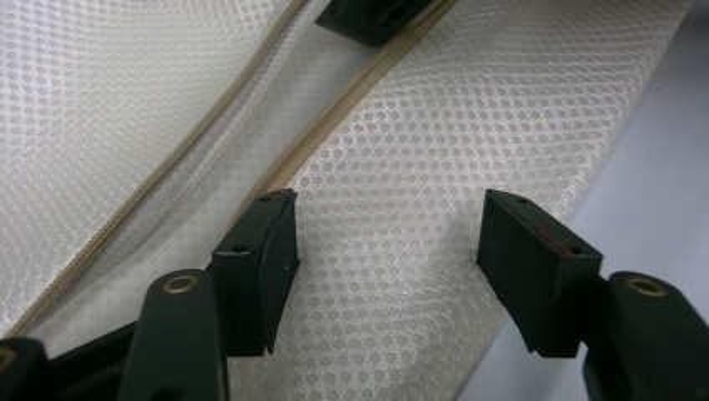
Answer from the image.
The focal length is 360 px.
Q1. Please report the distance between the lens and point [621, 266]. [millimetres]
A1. 111 mm.

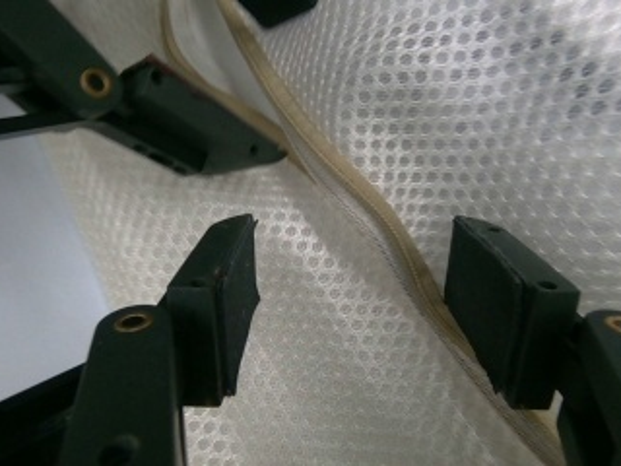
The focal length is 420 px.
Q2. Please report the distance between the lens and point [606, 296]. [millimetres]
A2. 95 mm.

